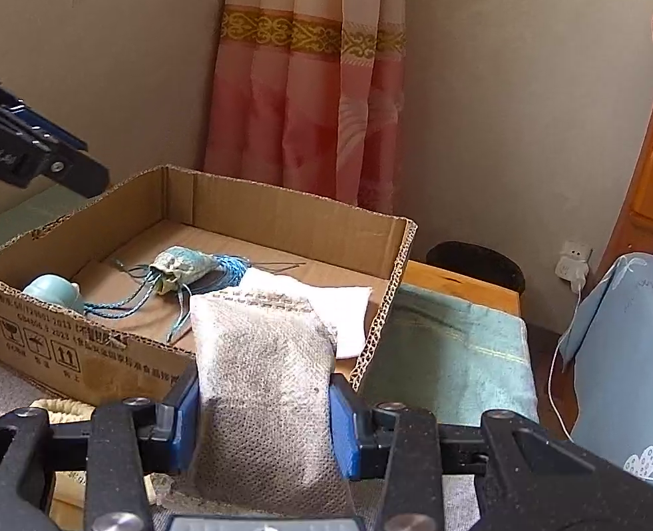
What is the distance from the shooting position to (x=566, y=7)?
970 millimetres

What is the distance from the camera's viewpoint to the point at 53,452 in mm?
78

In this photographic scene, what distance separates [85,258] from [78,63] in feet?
1.03

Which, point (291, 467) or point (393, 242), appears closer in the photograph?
point (291, 467)

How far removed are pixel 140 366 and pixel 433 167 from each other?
109.7 cm

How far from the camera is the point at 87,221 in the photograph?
0.37m

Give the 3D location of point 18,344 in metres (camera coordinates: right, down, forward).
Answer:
(-0.195, 0.051, 0.271)

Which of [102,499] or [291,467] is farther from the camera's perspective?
[291,467]

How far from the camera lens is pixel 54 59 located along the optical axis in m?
0.49

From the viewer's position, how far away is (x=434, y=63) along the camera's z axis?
112.1 centimetres

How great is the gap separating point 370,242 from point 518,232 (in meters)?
0.93

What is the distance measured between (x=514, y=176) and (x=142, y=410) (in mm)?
1236

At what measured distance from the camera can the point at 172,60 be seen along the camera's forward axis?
2.423ft

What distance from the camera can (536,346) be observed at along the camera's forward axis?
130.5cm

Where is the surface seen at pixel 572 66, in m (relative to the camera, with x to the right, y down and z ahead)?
(0.609, -0.474, 1.027)

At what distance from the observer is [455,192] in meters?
1.25

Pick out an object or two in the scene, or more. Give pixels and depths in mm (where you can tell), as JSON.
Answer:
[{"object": "rectangular grey mesh-textured sachet", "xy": [263, 384]}, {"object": "smooth rounded teal cup", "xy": [53, 292]}, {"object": "shallow brown corrugated cardboard box", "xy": [96, 337], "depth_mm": 242}]

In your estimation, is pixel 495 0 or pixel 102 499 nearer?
pixel 102 499
